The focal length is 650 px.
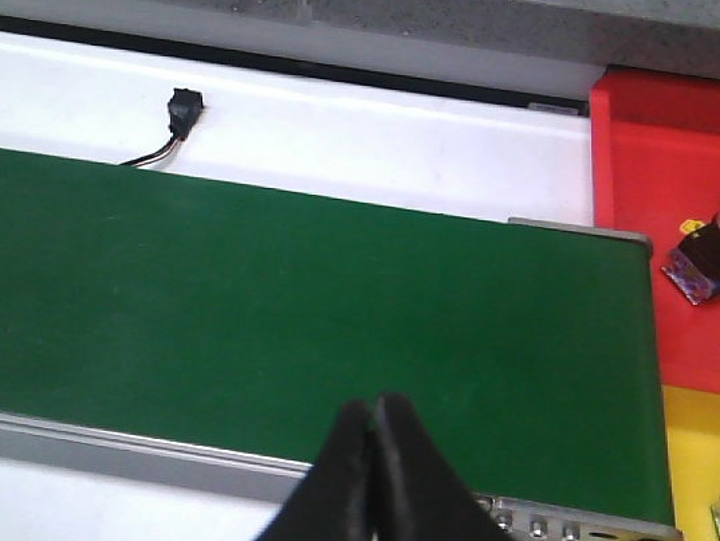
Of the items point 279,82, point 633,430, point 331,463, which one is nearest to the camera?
point 331,463

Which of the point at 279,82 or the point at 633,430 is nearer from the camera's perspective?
the point at 633,430

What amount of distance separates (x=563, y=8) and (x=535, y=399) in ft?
0.893

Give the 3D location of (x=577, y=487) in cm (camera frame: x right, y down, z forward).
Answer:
(9.3, 9.3, 28.1)

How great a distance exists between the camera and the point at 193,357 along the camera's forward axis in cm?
31.6

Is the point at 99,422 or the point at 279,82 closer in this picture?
the point at 99,422

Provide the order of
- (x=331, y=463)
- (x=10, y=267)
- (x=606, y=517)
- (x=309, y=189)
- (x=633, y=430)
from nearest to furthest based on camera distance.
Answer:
(x=331, y=463) < (x=606, y=517) < (x=633, y=430) < (x=10, y=267) < (x=309, y=189)

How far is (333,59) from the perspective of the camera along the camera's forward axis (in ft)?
1.727

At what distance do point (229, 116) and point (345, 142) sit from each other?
0.300 ft

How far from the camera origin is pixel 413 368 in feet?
1.028

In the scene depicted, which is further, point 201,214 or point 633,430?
point 201,214

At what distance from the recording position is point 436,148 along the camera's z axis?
488 mm

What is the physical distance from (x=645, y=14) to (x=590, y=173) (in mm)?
109

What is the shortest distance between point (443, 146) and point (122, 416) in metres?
0.299

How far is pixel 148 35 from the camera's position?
545 mm

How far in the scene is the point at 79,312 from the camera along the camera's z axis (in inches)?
12.99

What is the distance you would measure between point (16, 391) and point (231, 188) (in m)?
0.148

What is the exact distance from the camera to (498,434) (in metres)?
0.295

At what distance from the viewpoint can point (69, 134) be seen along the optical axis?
0.487 m

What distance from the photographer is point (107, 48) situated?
0.541 m

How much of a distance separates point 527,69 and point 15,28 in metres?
0.420

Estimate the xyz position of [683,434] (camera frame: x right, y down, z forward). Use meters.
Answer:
(0.179, 0.091, 0.362)

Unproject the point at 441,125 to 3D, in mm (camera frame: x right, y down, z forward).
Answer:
(63, -111, 502)
